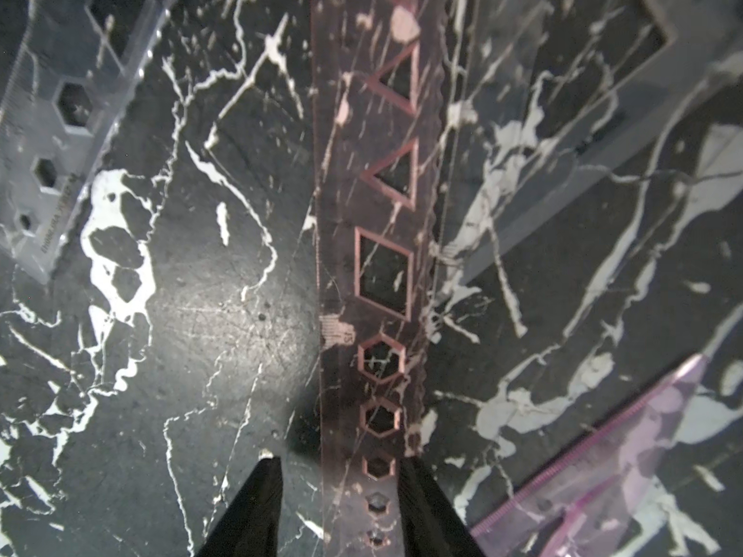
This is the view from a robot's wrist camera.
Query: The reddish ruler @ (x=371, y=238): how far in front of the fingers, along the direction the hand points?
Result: 0.025 m.
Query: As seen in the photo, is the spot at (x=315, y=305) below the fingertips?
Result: No.
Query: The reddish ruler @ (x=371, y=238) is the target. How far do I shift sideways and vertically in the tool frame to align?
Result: 0.003 m right, 0.060 m up.
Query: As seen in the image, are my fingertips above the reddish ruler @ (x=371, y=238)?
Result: No.
